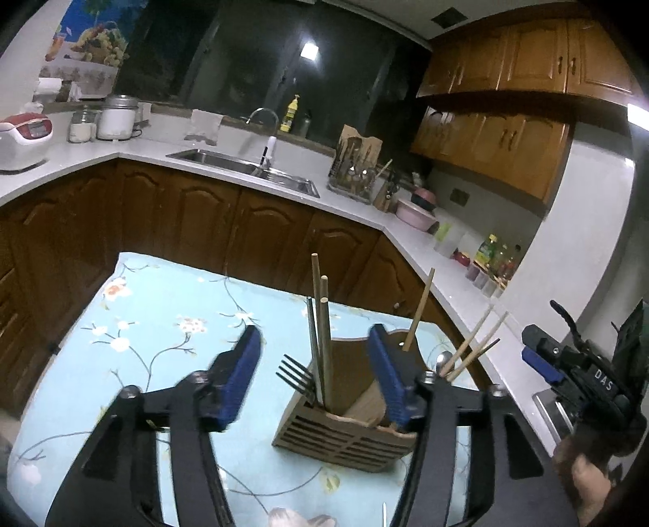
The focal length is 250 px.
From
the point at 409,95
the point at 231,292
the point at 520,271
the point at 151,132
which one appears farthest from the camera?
the point at 409,95

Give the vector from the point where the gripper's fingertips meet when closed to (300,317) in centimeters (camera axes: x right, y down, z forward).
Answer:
(-2.3, 6.2, 34.0)

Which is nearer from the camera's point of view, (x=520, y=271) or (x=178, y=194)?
(x=520, y=271)

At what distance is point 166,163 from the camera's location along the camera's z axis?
943 millimetres

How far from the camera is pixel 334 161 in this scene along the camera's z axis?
54.59 inches

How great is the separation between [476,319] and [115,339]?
0.871 meters

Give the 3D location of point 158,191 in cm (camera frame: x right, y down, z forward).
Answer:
(-74.7, -36.2, 100.7)

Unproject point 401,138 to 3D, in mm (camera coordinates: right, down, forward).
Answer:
(667, -963, 1619)

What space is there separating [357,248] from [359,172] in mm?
494

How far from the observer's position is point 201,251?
1192 mm

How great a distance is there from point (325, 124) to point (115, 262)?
1.613 m

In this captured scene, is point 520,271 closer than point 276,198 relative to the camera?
Yes

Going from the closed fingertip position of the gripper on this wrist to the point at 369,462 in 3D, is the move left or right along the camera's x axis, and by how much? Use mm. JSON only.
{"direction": "right", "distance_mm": 68}

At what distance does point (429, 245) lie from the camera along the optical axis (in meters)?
1.253

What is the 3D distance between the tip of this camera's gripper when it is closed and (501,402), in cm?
9.8

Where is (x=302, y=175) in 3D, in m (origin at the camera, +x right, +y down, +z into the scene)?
(-0.066, -0.593, 1.560)

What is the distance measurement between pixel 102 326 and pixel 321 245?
105.3cm

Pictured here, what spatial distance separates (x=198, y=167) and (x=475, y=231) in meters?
1.501

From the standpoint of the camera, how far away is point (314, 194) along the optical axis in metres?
1.221

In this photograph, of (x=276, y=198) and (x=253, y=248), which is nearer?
(x=276, y=198)

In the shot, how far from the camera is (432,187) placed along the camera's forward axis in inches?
67.58

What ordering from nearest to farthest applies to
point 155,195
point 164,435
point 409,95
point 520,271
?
point 164,435 < point 520,271 < point 155,195 < point 409,95

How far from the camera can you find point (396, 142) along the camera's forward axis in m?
1.629

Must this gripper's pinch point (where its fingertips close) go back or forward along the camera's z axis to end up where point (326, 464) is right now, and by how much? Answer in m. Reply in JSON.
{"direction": "forward", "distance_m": 0.106}

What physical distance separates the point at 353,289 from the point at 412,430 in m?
1.334

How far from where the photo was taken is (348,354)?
23.6 cm

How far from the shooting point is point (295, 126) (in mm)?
1466
